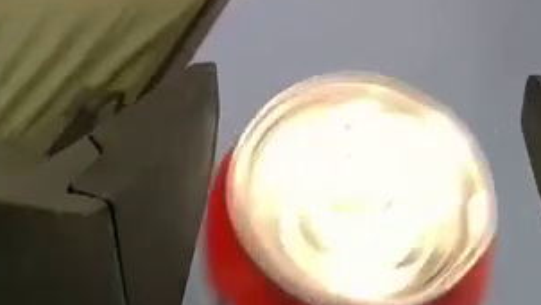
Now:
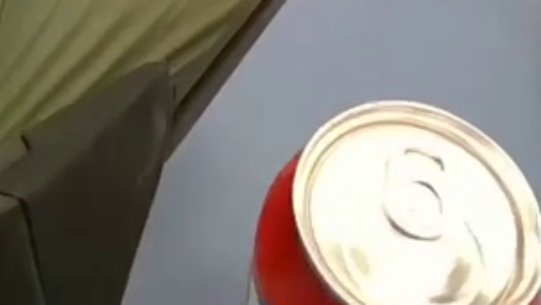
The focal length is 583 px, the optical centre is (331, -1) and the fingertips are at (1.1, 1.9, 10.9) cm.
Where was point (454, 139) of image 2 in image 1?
[403, 108]
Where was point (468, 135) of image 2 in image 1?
[419, 103]
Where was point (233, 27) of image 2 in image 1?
[179, 27]
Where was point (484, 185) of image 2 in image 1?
[434, 149]
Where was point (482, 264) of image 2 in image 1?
[436, 228]
